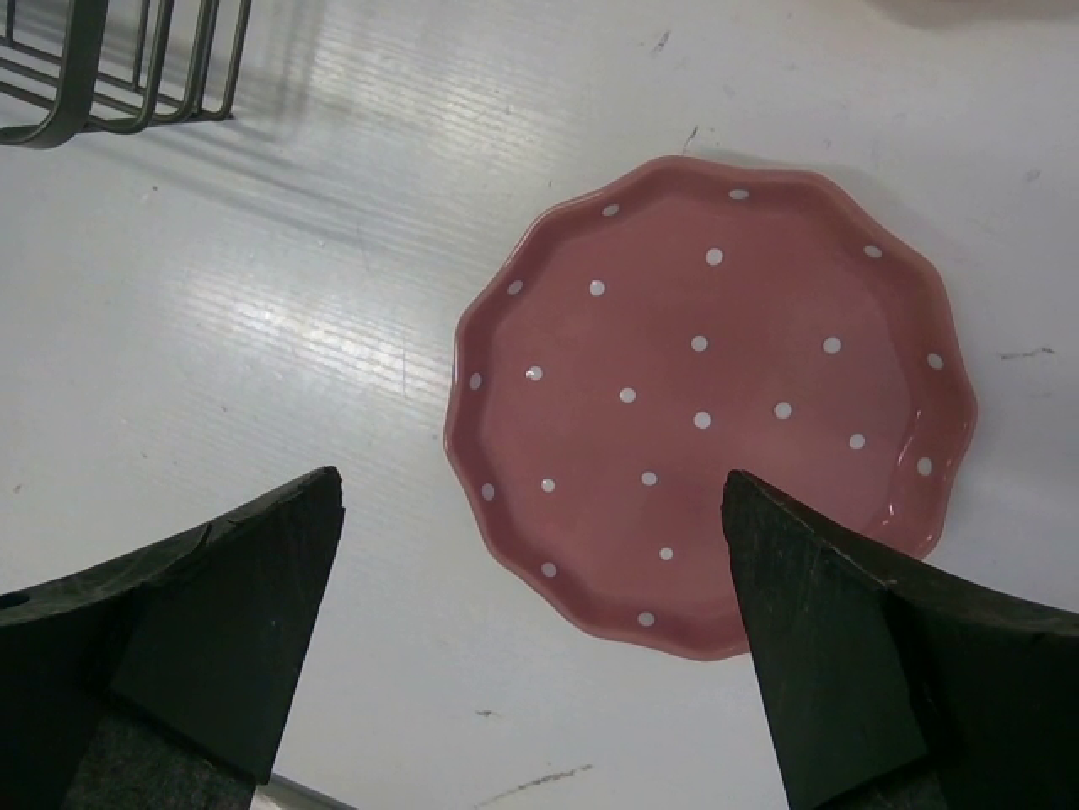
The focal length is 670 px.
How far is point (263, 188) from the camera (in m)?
0.284
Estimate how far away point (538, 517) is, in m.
0.287
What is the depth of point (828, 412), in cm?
25.7
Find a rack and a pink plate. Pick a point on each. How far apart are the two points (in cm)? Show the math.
Rack: at (118, 68), depth: about 28.0 cm
Pink plate: at (708, 388), depth: about 26.3 cm
Difference across the image: about 28.3 cm
Depth difference = 28.0 - 26.3 = 1.7 cm
Total distance = sqrt(difference across the image^2 + depth difference^2) = sqrt(28.3^2 + 1.7^2) = 28.4 cm
